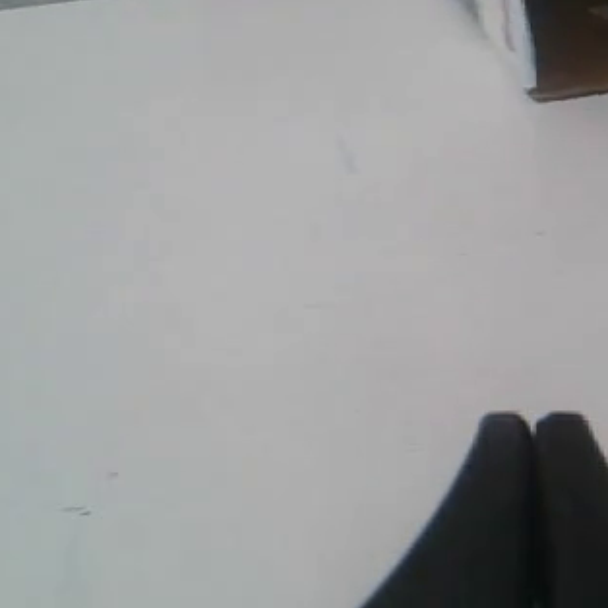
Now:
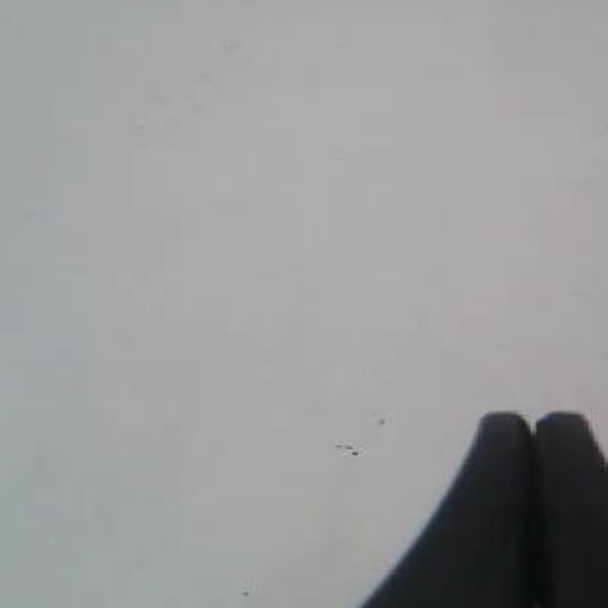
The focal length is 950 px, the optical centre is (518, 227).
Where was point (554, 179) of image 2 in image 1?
[282, 193]
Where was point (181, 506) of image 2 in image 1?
out of view
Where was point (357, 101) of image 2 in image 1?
[58, 140]
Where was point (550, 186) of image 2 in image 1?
[278, 202]
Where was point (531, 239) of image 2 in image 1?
[261, 259]
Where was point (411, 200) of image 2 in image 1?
[127, 238]
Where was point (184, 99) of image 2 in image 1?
out of view
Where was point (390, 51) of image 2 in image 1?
[92, 81]
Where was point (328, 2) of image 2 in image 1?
[17, 36]
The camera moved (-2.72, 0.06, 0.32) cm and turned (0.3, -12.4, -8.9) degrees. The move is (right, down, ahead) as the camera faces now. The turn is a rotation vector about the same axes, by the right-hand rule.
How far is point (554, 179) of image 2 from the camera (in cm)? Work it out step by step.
Same point in image 1: (282, 193)
Lens distortion: small
With the camera's turn undone = (282, 193) rotated by (-0.3, 12.4, 8.9) degrees = (499, 180)
Parallax in x = 499 - 554 = -55 px
Pixels from centre = 499 - 518 = -19 px
Depth = (focal length * move right - pixels from centre * move ahead) / parallax = (950 * (-2.72) - (-19) * 0.32) / (-55) = (-2584 - (-6.08)) / (-55) = -2577.92 / (-55) = 46.9 cm
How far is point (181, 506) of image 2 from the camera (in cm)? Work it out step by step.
Same point in image 1: out of view, so can't triangulate
Depth by eye: about 30.8 cm
